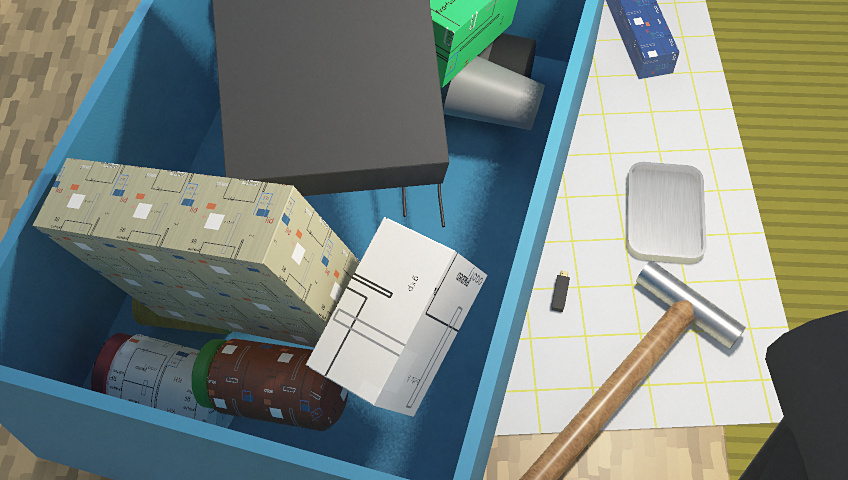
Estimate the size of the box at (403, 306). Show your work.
Actual size ≈ 12.6 cm
Edge pixels: (357, 394), (437, 243)
Size in the image = √((437 - 357)² + (394 - 243)²) = 171 px
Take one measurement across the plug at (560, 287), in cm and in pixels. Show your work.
Actual size ≈ 4.1 cm
Edge pixels: (557, 310), (564, 271)
Size in the image = √((564 - 557)² + (310 - 271)²) = 40 px
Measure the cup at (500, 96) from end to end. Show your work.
Actual size ≈ 8.9 cm
Edge pixels: (451, 82), (538, 107)
Size in the image = √((538 - 451)² + (107 - 82)²) = 91 px
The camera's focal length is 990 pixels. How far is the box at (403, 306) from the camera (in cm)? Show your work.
Depth = focal length · actual size / size in the image = 990 · 12.6 / 171 = 72.9 cm
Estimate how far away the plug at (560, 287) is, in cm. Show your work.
Depth = focal length · actual size / size in the image = 990 · 4.1 / 40 = 101.5 cm
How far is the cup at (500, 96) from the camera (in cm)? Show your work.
Depth = focal length · actual size / size in the image = 990 · 8.9 / 91 = 96.8 cm
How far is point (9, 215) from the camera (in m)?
1.049
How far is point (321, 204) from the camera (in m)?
1.046
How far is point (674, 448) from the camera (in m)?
0.911
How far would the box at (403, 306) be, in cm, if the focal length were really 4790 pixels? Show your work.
Depth = focal length · actual size / size in the image = 4790 · 12.6 / 171 = 352.9 cm
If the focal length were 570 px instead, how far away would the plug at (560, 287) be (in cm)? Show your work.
Depth = focal length · actual size / size in the image = 570 · 4.1 / 40 = 58.4 cm
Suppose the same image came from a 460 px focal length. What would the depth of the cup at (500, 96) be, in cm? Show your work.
Depth = focal length · actual size / size in the image = 460 · 8.9 / 91 = 45.0 cm
